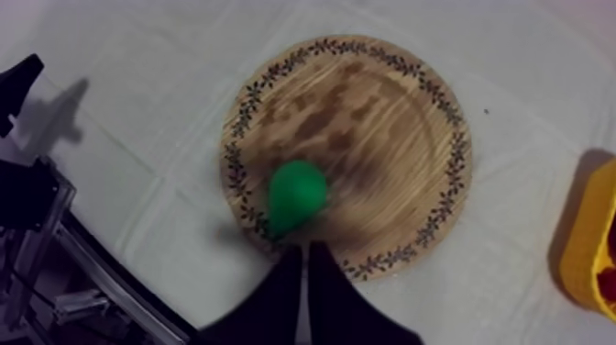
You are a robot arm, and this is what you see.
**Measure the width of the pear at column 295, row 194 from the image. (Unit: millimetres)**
73 millimeters

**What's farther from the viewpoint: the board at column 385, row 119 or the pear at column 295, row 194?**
The board

